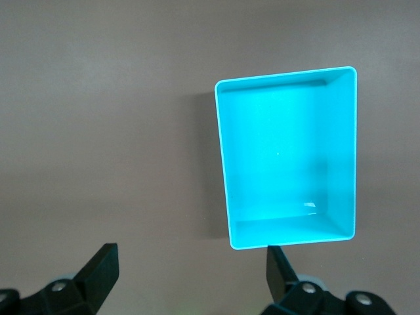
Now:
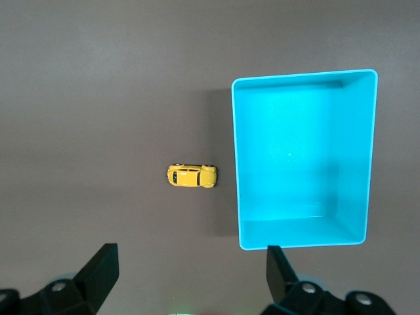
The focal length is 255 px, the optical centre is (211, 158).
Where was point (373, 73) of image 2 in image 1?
[352, 70]
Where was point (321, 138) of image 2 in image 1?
[308, 136]
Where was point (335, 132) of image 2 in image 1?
[321, 130]
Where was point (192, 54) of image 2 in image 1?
[176, 61]
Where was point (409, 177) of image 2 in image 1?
[397, 170]
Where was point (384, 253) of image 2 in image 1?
[377, 247]
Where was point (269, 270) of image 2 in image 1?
on the gripper
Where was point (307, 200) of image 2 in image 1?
[298, 198]
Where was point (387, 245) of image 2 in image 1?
[380, 239]
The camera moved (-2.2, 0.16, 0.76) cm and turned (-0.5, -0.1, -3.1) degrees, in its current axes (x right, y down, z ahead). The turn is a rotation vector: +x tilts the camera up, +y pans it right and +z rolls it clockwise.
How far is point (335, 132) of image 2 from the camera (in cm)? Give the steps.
In image 1: (321, 130)
Lens distortion: small
Corrected for the turn = (321, 130) rotated by (0.5, 0.1, 3.1) degrees = (323, 134)
Shift in x = 323 - 335 = -12 px
Pixels from centre = 323 - 211 = 112 px
Depth = (focal length * move right - pixels from centre * move ahead) / shift = (255 * (-2.2) - 112 * 0.76) / (-12) = (-561 - 85.12) / (-12) = -646.12 / (-12) = 53.8 cm
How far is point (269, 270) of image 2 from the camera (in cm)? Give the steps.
In image 1: it moves with the camera, so can't triangulate
Estimated depth: about 14.0 cm
